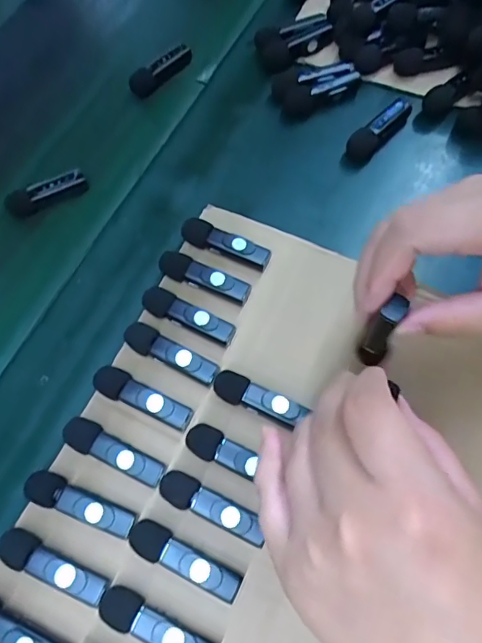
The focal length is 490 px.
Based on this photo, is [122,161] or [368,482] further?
[122,161]

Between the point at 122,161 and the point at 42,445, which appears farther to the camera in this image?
the point at 122,161

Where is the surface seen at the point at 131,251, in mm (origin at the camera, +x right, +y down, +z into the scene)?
(-79, -50, 351)

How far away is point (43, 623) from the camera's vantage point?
264mm

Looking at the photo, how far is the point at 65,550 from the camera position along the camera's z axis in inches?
10.84

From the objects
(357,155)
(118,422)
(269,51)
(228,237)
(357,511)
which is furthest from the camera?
(269,51)

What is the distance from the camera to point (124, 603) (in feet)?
0.846

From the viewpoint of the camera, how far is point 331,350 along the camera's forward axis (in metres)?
0.320

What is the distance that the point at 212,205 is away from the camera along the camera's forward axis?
1.204 feet

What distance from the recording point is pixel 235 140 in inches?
15.47

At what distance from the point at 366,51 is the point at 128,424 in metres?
0.358

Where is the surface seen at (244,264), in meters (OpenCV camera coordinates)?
(0.002, -0.040, 0.340)

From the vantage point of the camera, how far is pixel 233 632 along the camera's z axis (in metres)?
0.259

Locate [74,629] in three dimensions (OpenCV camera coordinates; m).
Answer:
(-0.091, 0.168, 0.265)

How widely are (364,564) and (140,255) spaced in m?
0.255

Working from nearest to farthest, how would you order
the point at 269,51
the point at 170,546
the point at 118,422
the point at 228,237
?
the point at 170,546 < the point at 118,422 < the point at 228,237 < the point at 269,51

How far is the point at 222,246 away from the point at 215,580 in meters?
0.204

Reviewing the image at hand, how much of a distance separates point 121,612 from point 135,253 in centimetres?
22.4

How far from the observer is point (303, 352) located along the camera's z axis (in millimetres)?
324

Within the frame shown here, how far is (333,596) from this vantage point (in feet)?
0.554

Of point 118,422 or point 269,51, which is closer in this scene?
point 118,422

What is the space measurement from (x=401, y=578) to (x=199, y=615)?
0.154m

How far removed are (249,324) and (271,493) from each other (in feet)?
0.476
